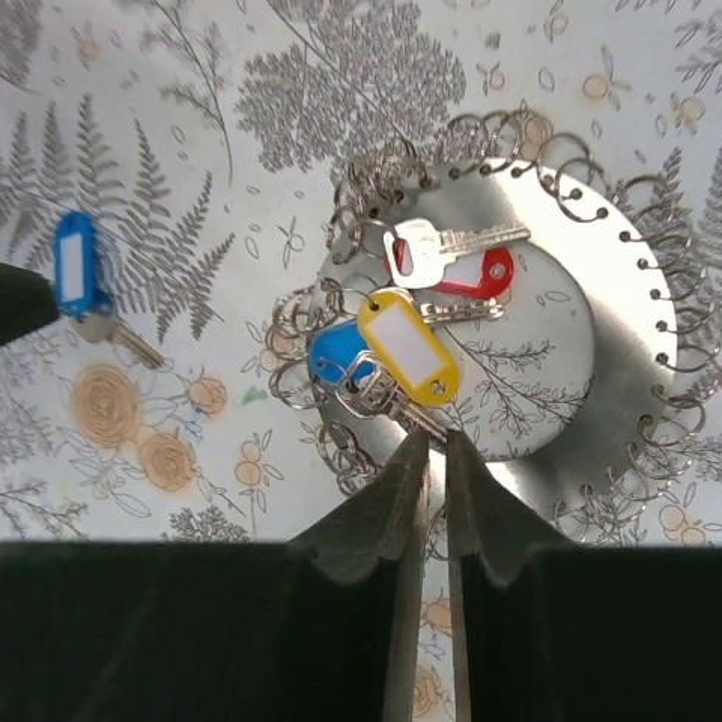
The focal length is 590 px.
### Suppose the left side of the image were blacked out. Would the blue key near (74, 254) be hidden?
yes

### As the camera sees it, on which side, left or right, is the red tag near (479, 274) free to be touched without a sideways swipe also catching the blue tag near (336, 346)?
right

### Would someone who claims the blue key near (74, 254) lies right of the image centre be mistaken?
yes

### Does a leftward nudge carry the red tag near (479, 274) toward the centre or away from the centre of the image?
toward the centre

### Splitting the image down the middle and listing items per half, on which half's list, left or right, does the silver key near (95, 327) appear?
left

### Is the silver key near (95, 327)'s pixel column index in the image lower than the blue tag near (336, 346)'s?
yes

